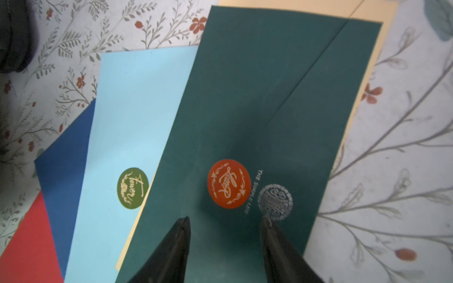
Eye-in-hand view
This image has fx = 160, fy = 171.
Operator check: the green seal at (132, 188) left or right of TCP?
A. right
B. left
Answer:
B.
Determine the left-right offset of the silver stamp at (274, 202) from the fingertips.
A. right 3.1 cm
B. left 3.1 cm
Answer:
A.
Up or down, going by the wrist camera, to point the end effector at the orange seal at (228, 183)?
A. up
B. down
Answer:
A.
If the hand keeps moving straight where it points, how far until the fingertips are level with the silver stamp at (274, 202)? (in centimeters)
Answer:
1.1 cm
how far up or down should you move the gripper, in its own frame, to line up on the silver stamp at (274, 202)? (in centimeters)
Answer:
Up 0.9 cm
